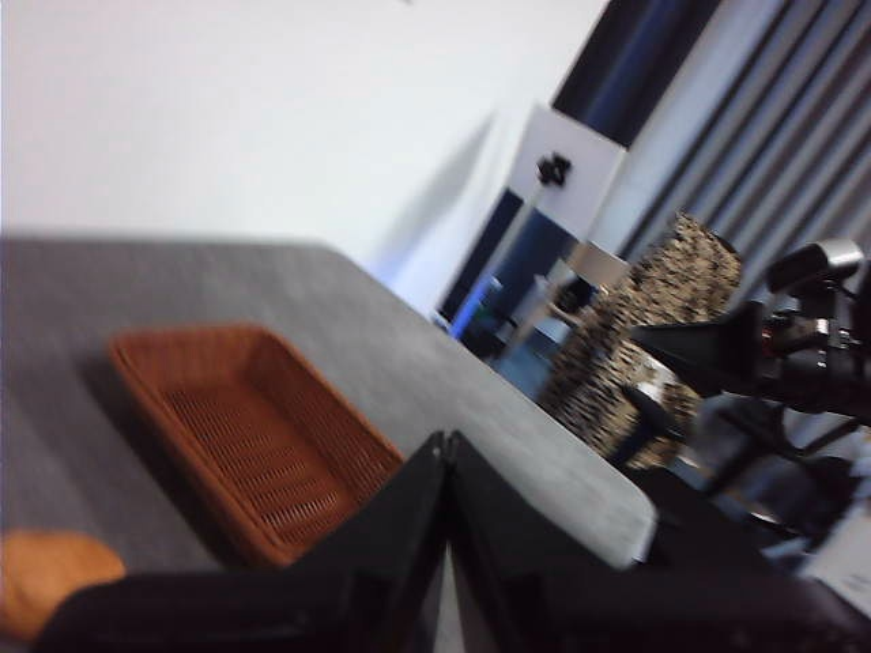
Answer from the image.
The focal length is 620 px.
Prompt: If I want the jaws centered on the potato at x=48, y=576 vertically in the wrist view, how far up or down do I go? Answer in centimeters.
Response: Shift 18.5 cm down to line up.

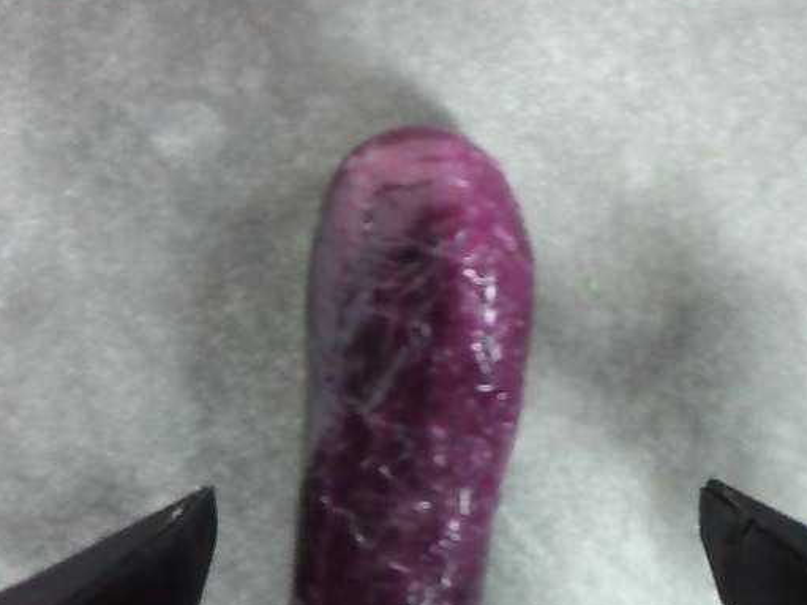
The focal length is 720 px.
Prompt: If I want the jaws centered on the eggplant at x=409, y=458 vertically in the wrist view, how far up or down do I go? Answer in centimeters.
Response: Shift 1.4 cm up to line up.

